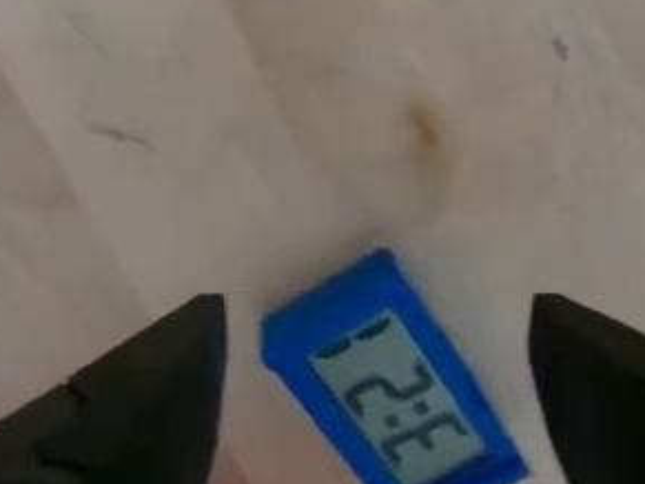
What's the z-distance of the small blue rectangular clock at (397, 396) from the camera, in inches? 6.4 inches
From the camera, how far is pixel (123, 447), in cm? 6.6 centimetres
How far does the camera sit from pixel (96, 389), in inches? 2.9 inches
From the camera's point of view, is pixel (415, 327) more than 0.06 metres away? yep
